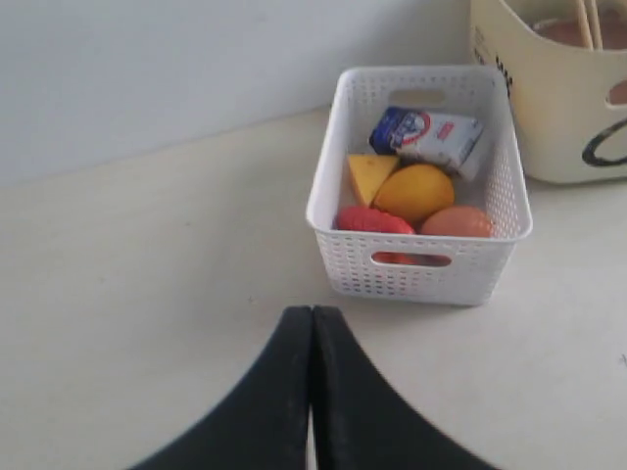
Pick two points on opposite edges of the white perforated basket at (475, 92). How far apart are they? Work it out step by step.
Real span ~ 14.4 cm
Edges: (313, 185), (524, 185)
Apparent span = 524 - 313 = 211 px
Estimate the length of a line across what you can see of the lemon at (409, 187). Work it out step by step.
Real span ~ 4.7 cm
Edges: (400, 169), (425, 217)
Apparent span = sqrt((425 - 400)**2 + (217 - 169)**2) = 54 px
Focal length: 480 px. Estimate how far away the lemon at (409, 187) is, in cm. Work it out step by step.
Depth = focal length * real span / apparent span = 480 * 4.7 / 54 = 41.8 cm
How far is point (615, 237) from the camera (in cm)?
40.3
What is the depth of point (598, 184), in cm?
44.7
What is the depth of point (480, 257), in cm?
30.4
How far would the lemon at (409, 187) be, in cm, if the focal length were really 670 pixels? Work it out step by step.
Depth = focal length * real span / apparent span = 670 * 4.7 / 54 = 58.3 cm
